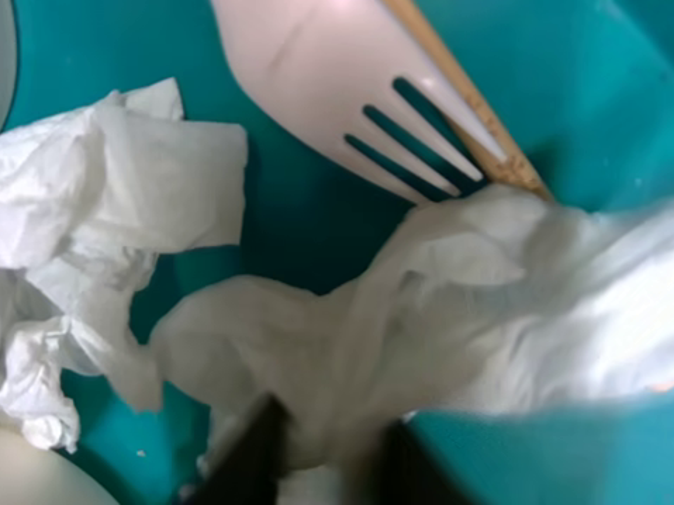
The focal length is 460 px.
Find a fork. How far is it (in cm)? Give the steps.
Position in the image: (307, 69)
Edge pixels: (311, 148), (446, 48)
Apparent size = sqrt((446 - 311)^2 + (148 - 48)^2) = 168 px
Real size ≈ 2.6 cm
Distance from the camera = focal length * real size / apparent size = 460 * 2.6 / 168 = 7.1 cm
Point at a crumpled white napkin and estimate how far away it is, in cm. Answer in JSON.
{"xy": [470, 329], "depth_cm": 7.7}
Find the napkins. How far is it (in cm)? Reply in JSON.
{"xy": [34, 239], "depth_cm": 7.8}
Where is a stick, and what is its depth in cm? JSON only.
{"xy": [525, 173], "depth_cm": 7.9}
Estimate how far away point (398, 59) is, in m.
0.068
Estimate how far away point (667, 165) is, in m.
0.081
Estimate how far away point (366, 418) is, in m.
0.077
